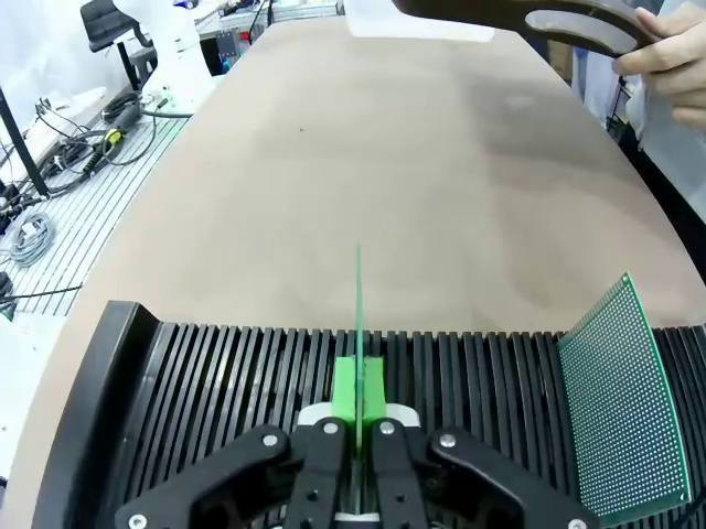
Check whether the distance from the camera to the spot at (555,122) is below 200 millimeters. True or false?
false
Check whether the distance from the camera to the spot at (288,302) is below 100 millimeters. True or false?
false
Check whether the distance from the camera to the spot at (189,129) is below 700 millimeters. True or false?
true
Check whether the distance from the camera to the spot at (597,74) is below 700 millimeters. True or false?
false
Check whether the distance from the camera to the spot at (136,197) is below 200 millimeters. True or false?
false
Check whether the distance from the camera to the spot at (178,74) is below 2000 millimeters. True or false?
true
